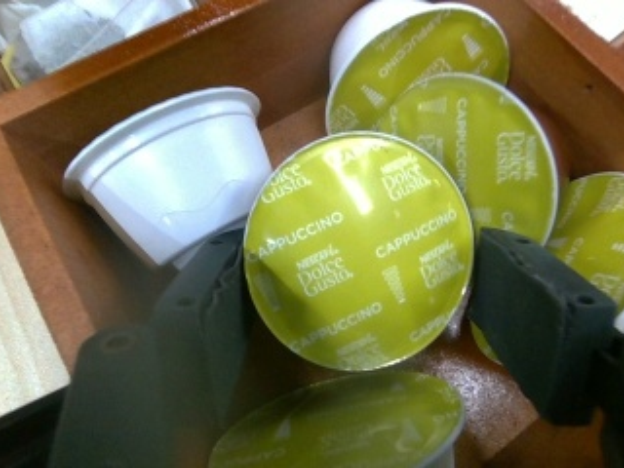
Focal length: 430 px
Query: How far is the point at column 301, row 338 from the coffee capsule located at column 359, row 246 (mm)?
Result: My estimate is 22mm.
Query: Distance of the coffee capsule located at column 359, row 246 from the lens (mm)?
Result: Estimated at 81mm.
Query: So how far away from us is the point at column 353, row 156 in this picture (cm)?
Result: About 8.1cm.
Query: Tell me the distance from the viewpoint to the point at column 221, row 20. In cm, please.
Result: I'd estimate 10.1cm.
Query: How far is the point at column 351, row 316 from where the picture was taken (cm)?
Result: Around 8.2cm.
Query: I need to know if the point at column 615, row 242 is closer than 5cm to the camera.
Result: no
